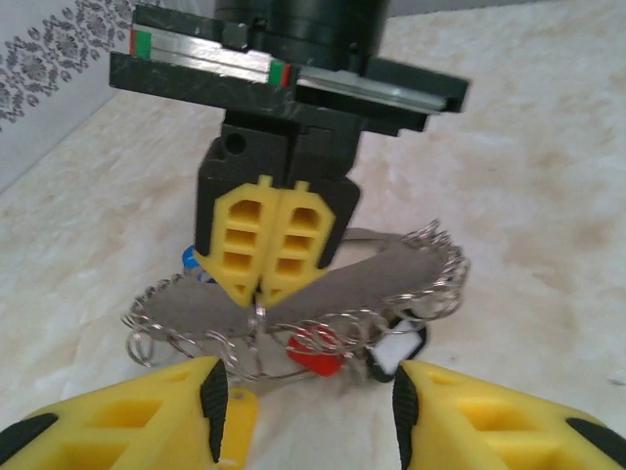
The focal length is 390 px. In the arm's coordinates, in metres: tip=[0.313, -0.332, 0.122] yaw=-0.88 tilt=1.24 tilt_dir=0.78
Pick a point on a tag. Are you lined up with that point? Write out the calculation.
Tag: at (396, 351)
Spot straight below the gripper: below the image
Gap right in the image ≈ 0.022 m
Gap up in the image ≈ 0.050 m
Image right, in the arm's axes = (cos(yaw), sin(yaw)) = (cos(-0.88), sin(-0.88)) = (0.637, -0.771)
Image up, in the arm's axes = (-sin(yaw), cos(yaw)) = (0.771, 0.637)
Move = gap right × image right + gap up × image up = 0.022 × (0.637, -0.771) + 0.050 × (0.771, 0.637) = (0.053, 0.015) m
New position = tip + move = (0.313, -0.332) + (0.053, 0.015) = (0.366, -0.317) m
Distance to move = √(0.053² + 0.015²) = 0.055 m
Lined up (within 0.02 m)? 0.055 ≥ 0.02, so no
